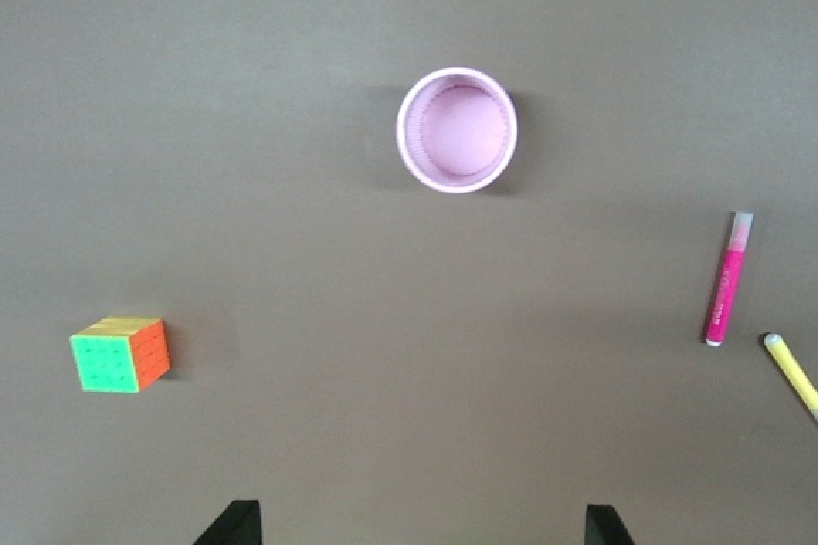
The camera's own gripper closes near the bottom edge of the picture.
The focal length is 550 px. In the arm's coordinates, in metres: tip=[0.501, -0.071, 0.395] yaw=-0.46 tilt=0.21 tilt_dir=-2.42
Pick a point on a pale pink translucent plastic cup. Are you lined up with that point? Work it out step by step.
Pale pink translucent plastic cup: at (458, 117)
Spot straight below the gripper: (479, 279)
Gap right in the image: about -0.016 m
Gap up in the image: about 0.151 m
Image right, in the arm's axes = (cos(yaw), sin(yaw)) = (cos(-0.46), sin(-0.46)) = (0.896, -0.444)
Image up, in the arm's axes = (-sin(yaw), cos(yaw)) = (0.444, 0.896)
Move = gap right * image right + gap up * image up = -0.016 * (0.896, -0.444) + 0.151 * (0.444, 0.896) = (0.053, 0.142) m
Target = tip + move = (0.501, -0.071) + (0.053, 0.142) = (0.554, 0.071) m
Distance to move = sqrt(0.053^2 + 0.142^2) = 0.152 m
Lined up (within 0.02 m)? 0.152 >= 0.02, so no
